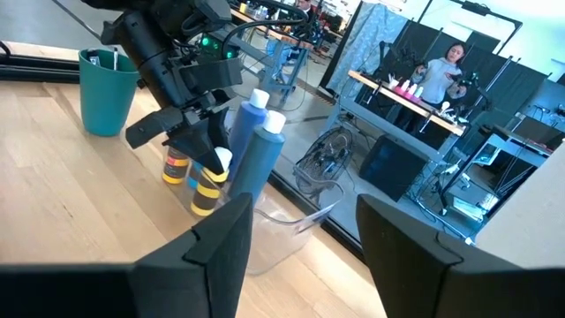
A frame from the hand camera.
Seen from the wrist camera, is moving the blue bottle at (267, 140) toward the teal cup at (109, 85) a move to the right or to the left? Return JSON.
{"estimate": "left"}
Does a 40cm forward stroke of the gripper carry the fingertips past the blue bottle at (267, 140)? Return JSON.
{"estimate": true}
